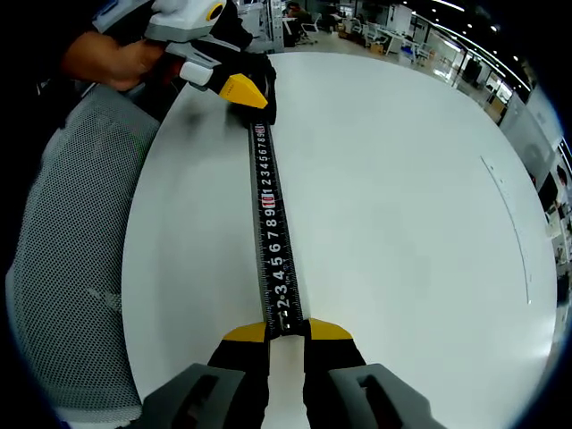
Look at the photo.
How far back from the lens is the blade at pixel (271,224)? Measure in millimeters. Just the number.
137
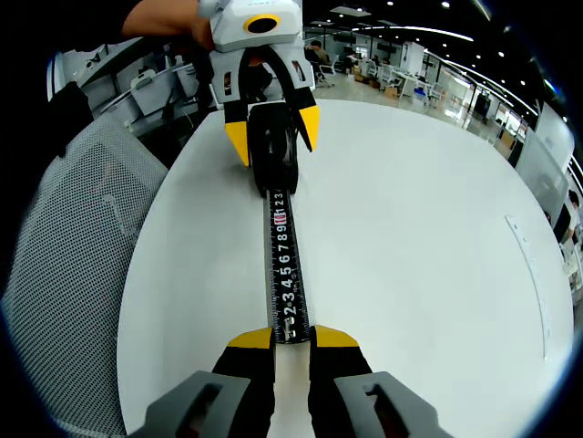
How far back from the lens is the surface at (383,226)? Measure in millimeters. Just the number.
175
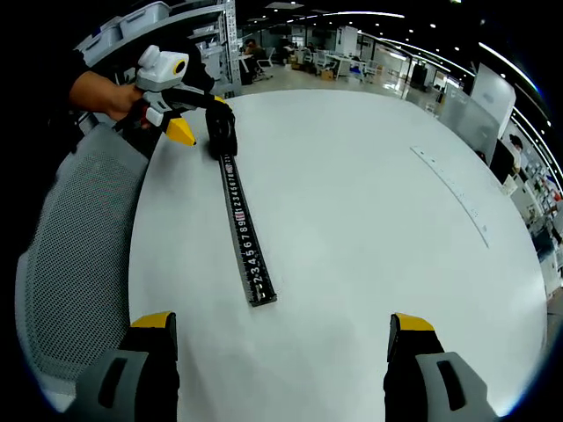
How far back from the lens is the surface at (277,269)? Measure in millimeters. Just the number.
185
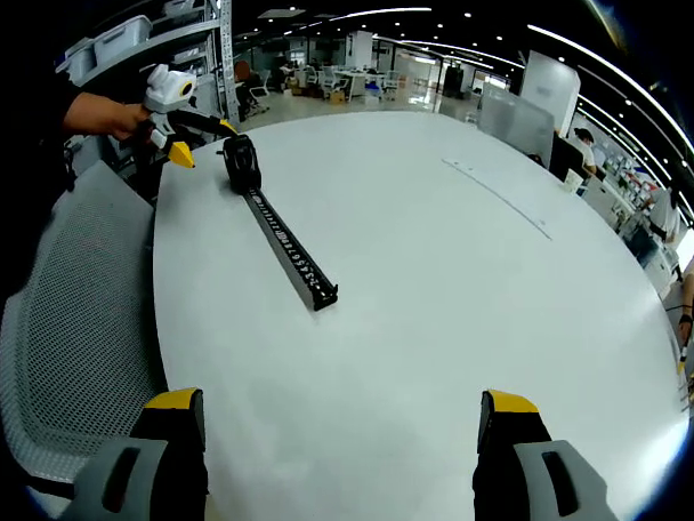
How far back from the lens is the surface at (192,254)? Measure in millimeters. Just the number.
256
